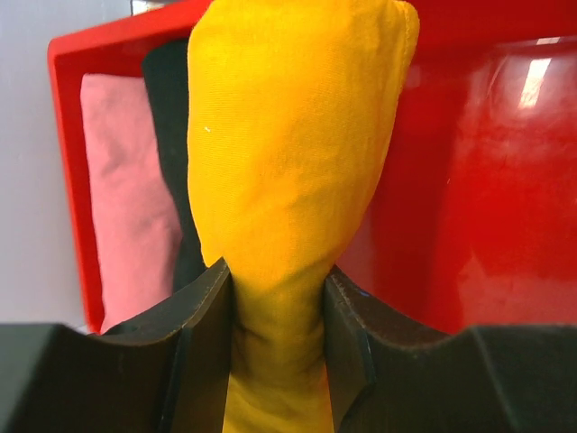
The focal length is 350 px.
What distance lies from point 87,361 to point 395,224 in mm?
204

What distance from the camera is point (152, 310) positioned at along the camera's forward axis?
0.09 m

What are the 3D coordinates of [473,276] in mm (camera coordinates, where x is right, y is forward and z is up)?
(109, 198, -32)

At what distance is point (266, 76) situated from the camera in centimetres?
10.3

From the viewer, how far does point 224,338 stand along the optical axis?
11.0 cm

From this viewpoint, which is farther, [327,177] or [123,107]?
[123,107]

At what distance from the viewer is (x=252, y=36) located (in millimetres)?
103

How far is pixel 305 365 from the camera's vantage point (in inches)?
4.84

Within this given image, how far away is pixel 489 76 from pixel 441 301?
127 millimetres

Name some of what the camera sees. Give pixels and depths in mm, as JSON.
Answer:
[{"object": "yellow roll", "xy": [288, 153], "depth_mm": 106}]

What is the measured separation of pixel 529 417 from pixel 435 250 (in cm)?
19.3

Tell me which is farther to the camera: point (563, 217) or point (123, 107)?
point (123, 107)

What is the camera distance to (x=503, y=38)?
16.2 cm

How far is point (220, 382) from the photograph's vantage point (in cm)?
10.2

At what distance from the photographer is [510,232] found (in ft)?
0.59

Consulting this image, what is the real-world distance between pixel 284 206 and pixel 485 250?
0.458 ft

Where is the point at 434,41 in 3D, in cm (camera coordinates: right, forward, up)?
(7.6, 17.5, 8.9)

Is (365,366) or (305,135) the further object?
(305,135)
